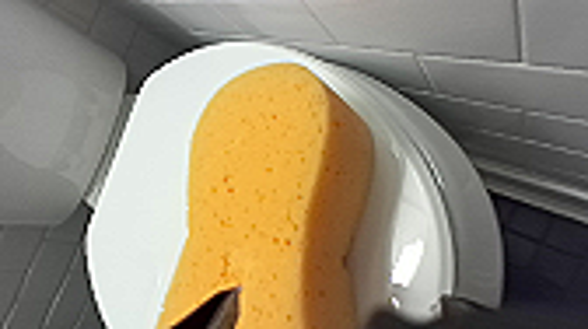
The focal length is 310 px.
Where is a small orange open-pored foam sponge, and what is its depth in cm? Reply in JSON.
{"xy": [281, 159], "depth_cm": 17.4}
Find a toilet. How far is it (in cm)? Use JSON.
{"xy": [425, 257], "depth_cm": 17.7}
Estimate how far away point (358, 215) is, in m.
0.20
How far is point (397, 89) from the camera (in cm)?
34.9
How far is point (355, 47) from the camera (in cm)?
30.3
